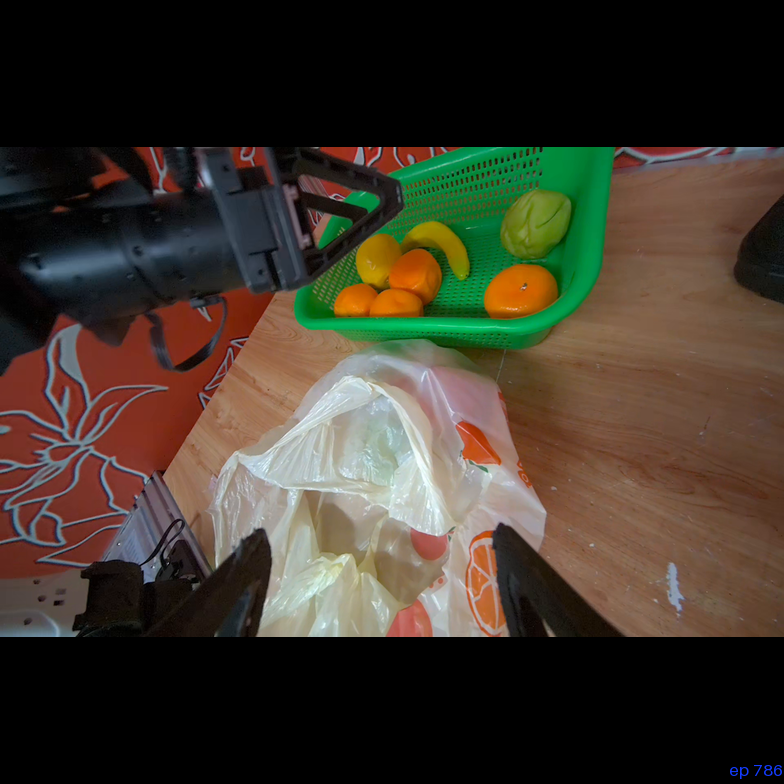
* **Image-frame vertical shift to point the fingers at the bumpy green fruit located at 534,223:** up
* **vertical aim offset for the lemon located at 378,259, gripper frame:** up by 0.06 metres
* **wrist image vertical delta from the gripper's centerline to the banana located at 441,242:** up by 0.08 metres
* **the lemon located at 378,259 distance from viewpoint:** 0.41 metres
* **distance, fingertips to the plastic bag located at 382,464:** 0.15 metres
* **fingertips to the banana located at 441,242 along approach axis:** 0.39 metres
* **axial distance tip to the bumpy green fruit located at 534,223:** 0.29 metres
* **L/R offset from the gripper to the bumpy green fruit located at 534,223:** right by 0.18 metres
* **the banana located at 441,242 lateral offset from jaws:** right by 0.09 metres
